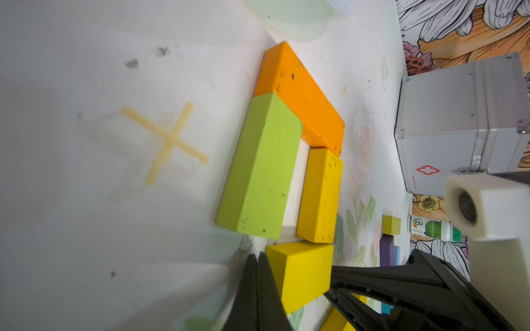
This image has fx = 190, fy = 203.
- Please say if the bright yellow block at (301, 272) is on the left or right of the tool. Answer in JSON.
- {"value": "right"}
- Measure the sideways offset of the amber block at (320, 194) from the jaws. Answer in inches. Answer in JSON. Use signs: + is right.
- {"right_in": 1.6}
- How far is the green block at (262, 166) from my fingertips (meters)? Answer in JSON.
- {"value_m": 0.050}
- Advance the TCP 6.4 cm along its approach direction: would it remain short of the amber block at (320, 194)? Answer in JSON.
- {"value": false}
